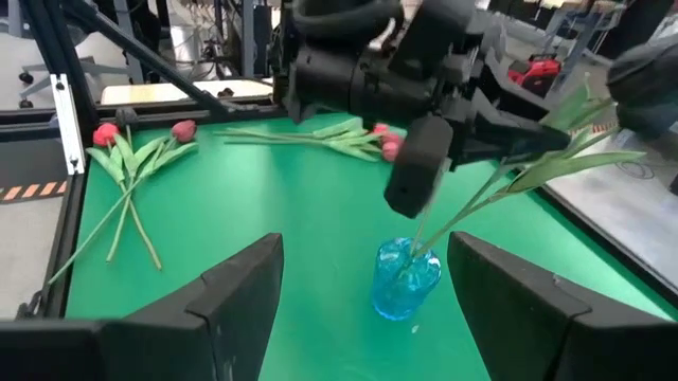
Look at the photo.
**If the arms must not cross, with one working from the image's left and the other from its right, which object goes to the left arm, the blue vase at (x=406, y=279) or the stem at (x=69, y=262)?**
The stem

**Which way does the stem at (x=69, y=262) travel if it's shoved inward, toward the photo's middle, left or right?**
Right

**If the image gets a direction arrow showing which way the gripper must move to reach the blue vase at (x=406, y=279), does it point left or right?**
Right

